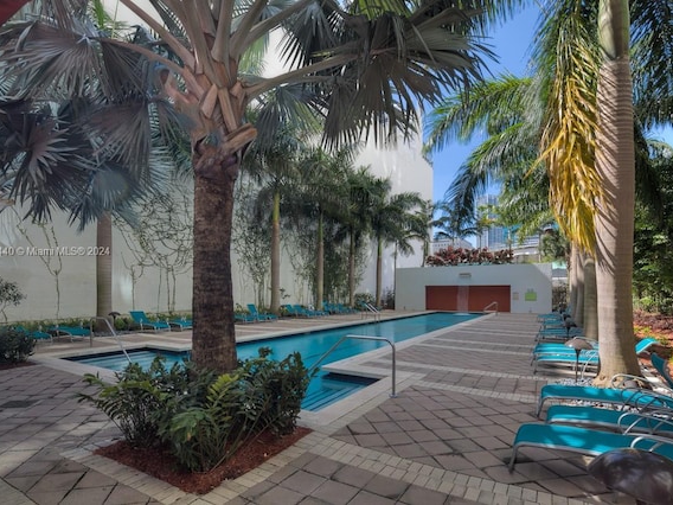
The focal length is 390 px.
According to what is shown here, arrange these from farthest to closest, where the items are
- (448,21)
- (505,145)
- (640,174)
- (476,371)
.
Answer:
(505,145), (640,174), (476,371), (448,21)

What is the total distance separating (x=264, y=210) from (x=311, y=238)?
15.4 ft

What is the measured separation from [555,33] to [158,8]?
19.1 ft

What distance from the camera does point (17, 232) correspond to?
40.1 ft

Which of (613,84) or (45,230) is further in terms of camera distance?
(45,230)

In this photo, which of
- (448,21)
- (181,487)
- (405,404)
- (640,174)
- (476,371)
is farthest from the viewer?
(640,174)

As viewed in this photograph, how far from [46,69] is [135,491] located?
517 cm

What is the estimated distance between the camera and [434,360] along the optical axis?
8041 mm

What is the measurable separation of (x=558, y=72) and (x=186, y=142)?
11588 millimetres

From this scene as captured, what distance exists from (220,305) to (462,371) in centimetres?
492

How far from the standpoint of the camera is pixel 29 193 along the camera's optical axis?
24.7 ft

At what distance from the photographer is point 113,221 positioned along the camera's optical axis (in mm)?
14414

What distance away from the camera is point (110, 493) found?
2.90 meters

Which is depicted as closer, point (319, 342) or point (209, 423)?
point (209, 423)

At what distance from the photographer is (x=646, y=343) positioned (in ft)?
20.4

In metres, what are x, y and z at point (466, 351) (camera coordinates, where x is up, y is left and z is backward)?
(-2.39, -3.13, -9.31)

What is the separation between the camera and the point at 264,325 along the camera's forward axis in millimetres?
15557

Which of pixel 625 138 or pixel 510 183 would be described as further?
pixel 510 183

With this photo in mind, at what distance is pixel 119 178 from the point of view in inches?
357

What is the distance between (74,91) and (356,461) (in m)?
6.12

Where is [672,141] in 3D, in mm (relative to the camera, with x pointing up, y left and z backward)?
(3432, -10420, -11933)

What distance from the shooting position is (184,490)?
294cm

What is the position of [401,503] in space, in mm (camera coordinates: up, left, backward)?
(-1804, -466, -2782)
